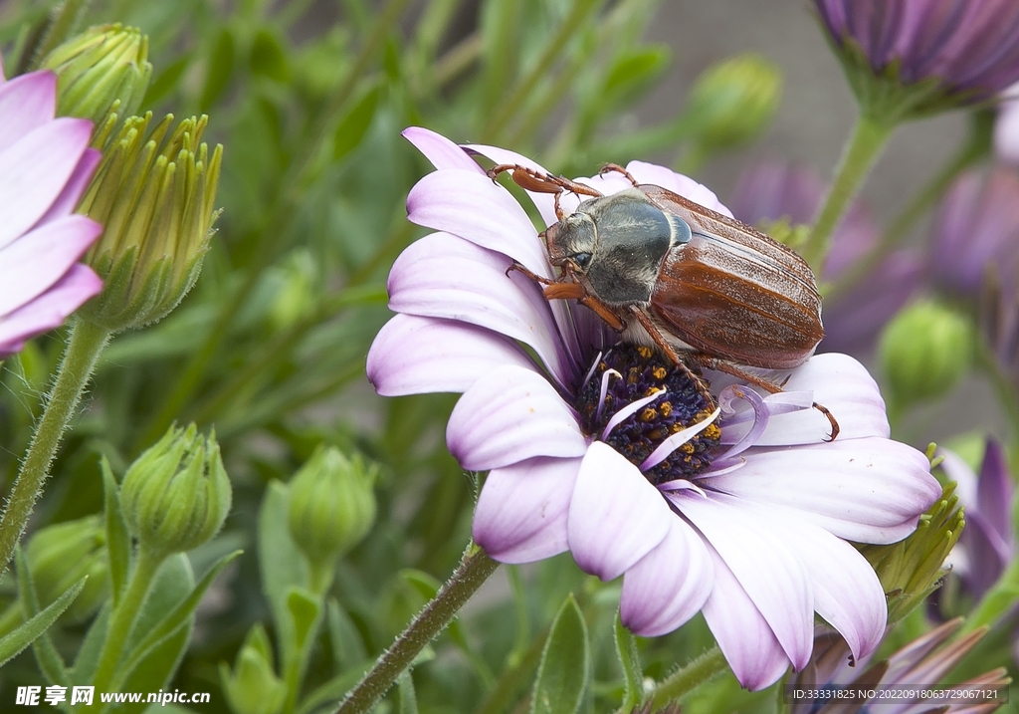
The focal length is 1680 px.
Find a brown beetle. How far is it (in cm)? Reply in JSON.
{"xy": [681, 278], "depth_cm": 14.5}
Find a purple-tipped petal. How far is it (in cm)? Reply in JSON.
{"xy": [841, 486], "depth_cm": 14.2}
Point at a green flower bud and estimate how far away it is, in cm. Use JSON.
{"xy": [151, 220], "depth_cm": 13.0}
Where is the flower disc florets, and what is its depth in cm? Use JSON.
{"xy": [647, 416], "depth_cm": 15.3}
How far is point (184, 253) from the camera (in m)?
0.132
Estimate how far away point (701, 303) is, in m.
0.146
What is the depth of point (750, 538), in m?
0.135
